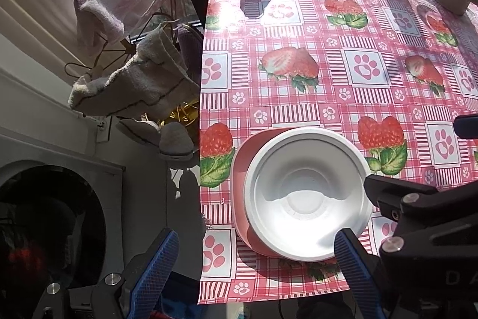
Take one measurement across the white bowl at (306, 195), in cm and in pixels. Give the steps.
True span ≈ 13.0 cm
Edges: (305, 128), (309, 261)
Span in the image = √((309 − 305)² + (261 − 128)²) = 133 px
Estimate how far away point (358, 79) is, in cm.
30.0
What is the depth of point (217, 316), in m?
0.762
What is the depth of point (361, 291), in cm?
7.7
